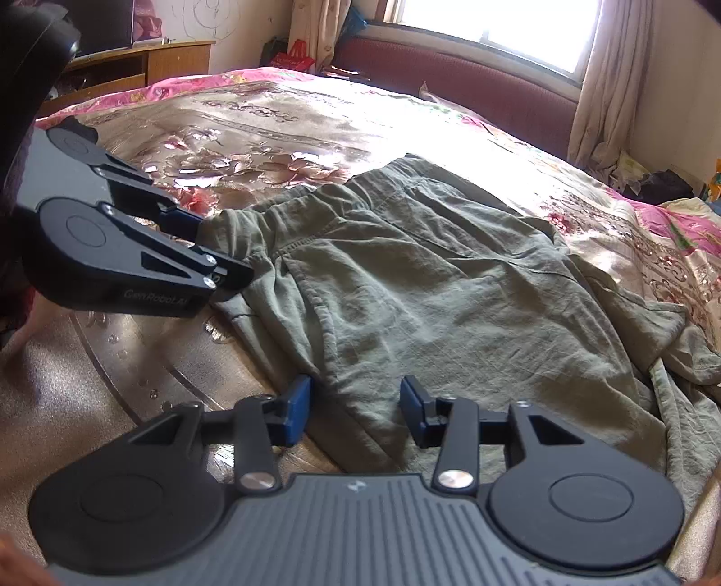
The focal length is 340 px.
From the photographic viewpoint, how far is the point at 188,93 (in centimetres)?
71.3

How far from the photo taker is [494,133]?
0.860 m

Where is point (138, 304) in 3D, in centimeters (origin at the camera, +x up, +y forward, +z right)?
(0.0, 10.1, -7.7)

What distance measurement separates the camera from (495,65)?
1547 millimetres

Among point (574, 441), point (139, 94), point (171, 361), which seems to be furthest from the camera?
point (139, 94)

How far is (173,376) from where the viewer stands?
0.477 feet

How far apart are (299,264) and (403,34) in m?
2.321

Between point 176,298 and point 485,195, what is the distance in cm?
36.2

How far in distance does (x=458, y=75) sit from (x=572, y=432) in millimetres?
2170

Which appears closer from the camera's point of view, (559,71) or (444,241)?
(444,241)

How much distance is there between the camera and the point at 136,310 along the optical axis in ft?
0.335

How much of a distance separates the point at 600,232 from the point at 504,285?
1.228ft

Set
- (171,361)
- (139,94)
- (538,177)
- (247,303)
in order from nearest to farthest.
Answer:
(171,361) < (247,303) < (538,177) < (139,94)

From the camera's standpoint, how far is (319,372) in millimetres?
154

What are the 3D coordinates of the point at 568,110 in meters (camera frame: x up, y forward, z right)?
(1.114, 1.407, 1.217)

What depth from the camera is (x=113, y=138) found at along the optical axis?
0.351 metres

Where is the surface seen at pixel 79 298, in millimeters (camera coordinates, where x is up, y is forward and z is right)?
(2, 79, -88)

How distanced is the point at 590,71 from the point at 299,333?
2133 millimetres

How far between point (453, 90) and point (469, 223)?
1883mm

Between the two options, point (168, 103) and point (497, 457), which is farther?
point (168, 103)

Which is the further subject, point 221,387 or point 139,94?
point 139,94

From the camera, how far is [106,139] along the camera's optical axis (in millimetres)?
349

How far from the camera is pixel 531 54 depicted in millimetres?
1512
